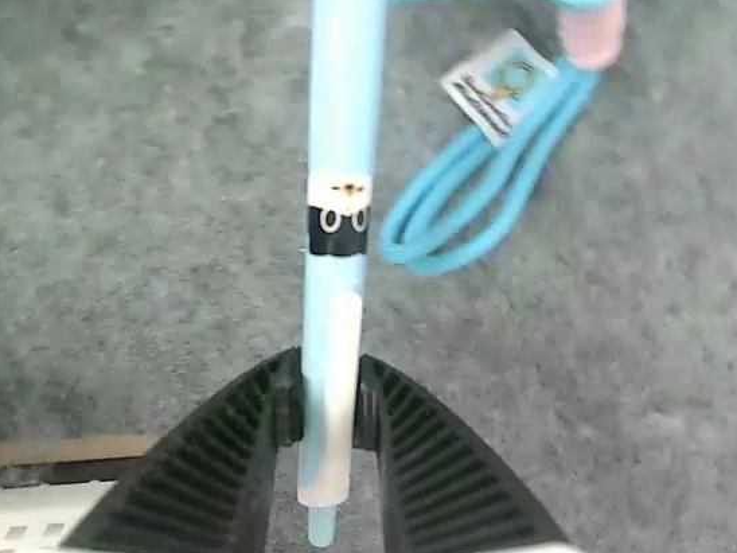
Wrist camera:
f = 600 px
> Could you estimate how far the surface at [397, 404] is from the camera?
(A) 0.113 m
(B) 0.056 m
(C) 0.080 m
(A)
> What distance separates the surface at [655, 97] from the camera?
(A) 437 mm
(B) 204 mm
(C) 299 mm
(B)
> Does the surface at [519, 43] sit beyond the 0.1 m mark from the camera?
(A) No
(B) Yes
(B)
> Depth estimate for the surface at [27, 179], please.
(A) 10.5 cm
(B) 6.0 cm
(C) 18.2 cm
(C)
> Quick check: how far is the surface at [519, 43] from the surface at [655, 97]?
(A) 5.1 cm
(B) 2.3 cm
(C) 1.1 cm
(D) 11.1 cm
(A)
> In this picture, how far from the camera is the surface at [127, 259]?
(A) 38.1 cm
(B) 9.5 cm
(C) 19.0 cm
(C)
